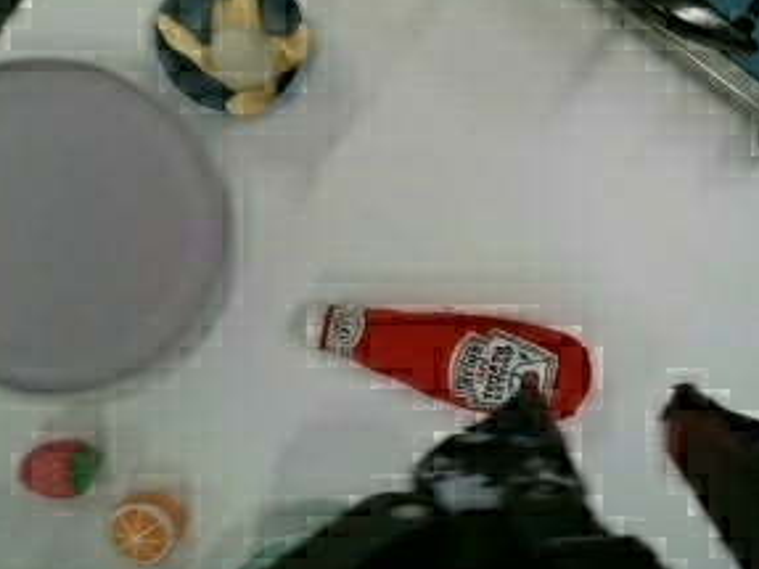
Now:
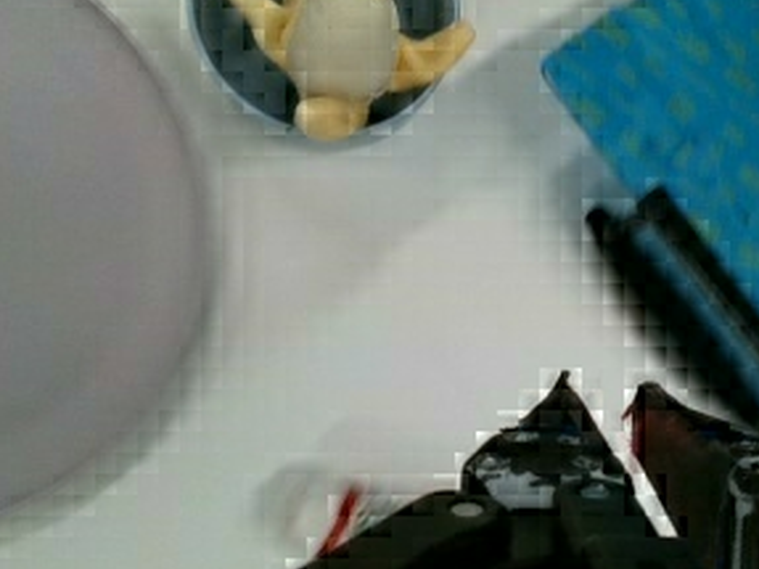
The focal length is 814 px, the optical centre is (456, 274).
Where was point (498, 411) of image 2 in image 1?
[610, 480]
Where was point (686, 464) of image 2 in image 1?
on the gripper
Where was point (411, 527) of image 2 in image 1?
on the gripper
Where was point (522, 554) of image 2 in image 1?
on the gripper
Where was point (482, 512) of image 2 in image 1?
on the gripper
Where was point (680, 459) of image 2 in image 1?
on the gripper
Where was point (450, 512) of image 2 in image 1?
on the gripper
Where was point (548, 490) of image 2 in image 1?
on the gripper
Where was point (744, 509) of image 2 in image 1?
on the gripper
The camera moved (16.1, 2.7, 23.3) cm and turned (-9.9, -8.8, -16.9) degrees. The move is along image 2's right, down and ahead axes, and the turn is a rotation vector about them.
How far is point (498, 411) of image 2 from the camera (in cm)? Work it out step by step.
Match in image 1: (610, 480)
Lens distortion: small
Without the rotation = (610, 480) rotated by (9.9, 8.8, 16.9) degrees = (688, 396)
Shift in x = 688 − 498 = 190 px
Pixels from centre = 688 − 456 = 232 px
Depth = (focal length × move right − pixels from centre × move ahead) ÷ shift = (814 × 16.1 − 232 × 23.3) ÷ 190 = (13105.4 − 5405.6) ÷ 190 = 7699.8 ÷ 190 = 40.5 cm
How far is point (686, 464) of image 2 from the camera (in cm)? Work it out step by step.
Match in image 1: it moves with the camera, so can't triangulate
Depth ≈ 14.3 cm
